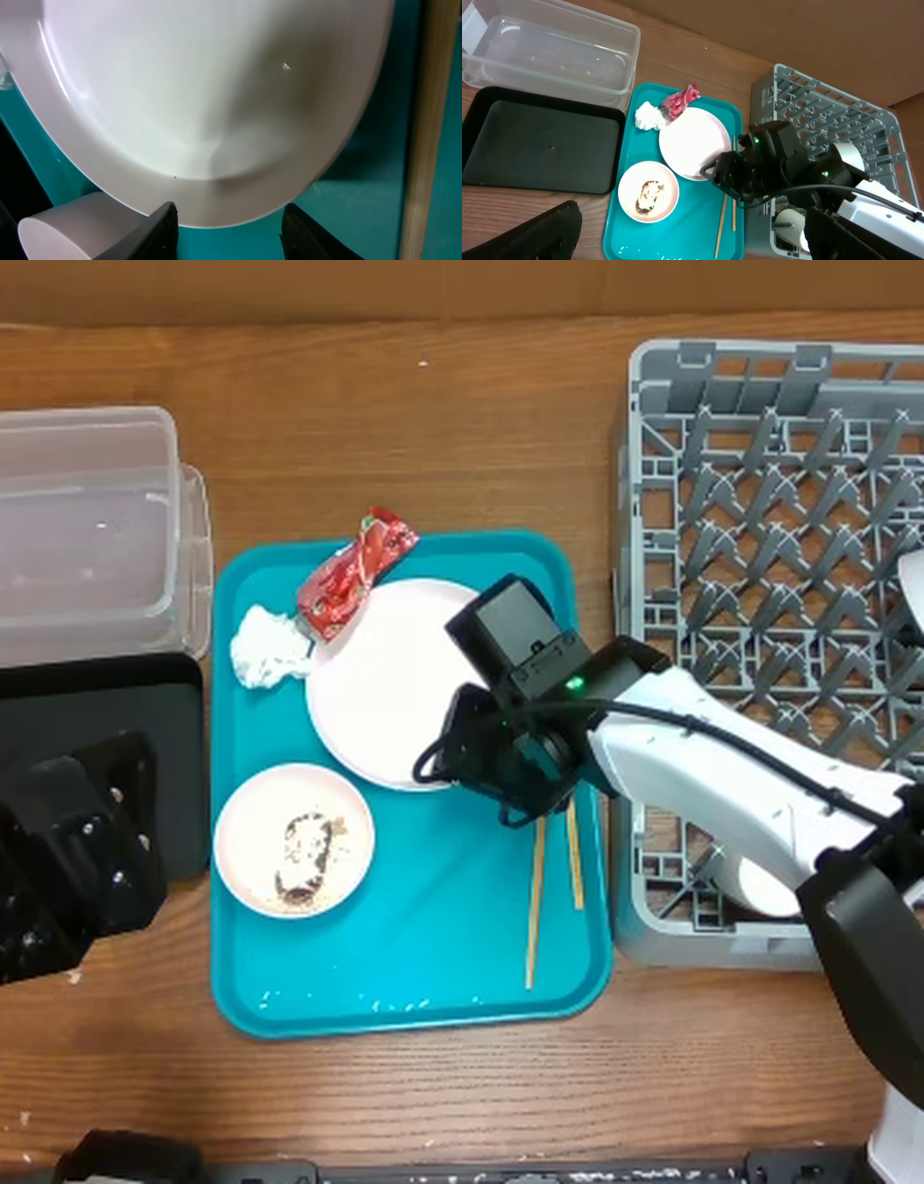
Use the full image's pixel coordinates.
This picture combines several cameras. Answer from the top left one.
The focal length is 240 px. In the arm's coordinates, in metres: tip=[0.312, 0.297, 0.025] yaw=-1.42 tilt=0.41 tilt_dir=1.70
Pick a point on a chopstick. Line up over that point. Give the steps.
Chopstick: pixel (433, 130)
Going straight down, the gripper lands at: (248, 181)
Error right in the image ≈ 0.066 m
Error up in the image ≈ 0.036 m
Image right, in the arm's axes = (cos(yaw), sin(yaw)) = (cos(-1.42), sin(-1.42)) = (0.150, -0.989)
Image up, in the arm's axes = (-sin(yaw), cos(yaw)) = (0.989, 0.150)
Move = error right × image right + error up × image up = 0.066 × (0.150, -0.989) + 0.036 × (0.989, 0.150) = (0.046, -0.060) m
Goal = tip + move = (0.312, 0.297) + (0.046, -0.060) = (0.358, 0.237) m
Length of the move = √(0.046² + (-0.060)²) = 0.076 m
Lined up to begin with (within 0.02 m)? 0.076 ≥ 0.02, so no
